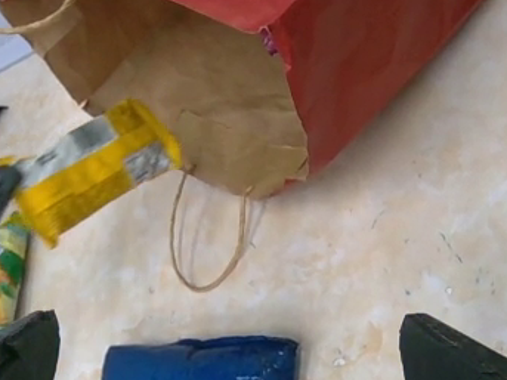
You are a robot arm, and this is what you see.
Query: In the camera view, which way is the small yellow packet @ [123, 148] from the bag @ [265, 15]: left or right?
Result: left
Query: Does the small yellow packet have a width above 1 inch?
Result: yep
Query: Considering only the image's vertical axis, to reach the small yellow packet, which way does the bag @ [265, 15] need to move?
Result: down
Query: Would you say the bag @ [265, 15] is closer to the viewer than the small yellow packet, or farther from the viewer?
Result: closer
